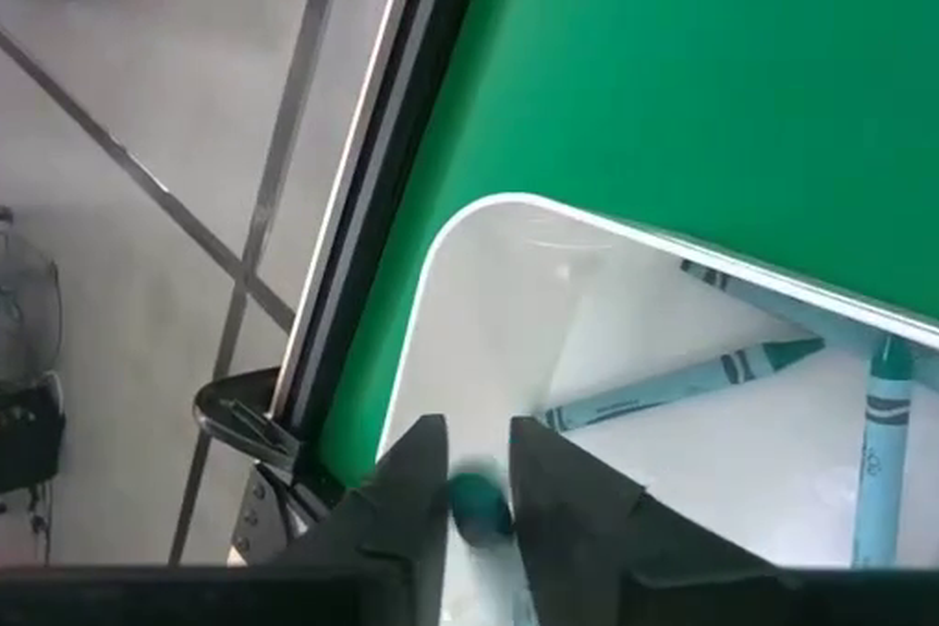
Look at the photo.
Input: how far r the fingers from the blue crayon at (758, 361)
Output: I estimate 10.6 centimetres.
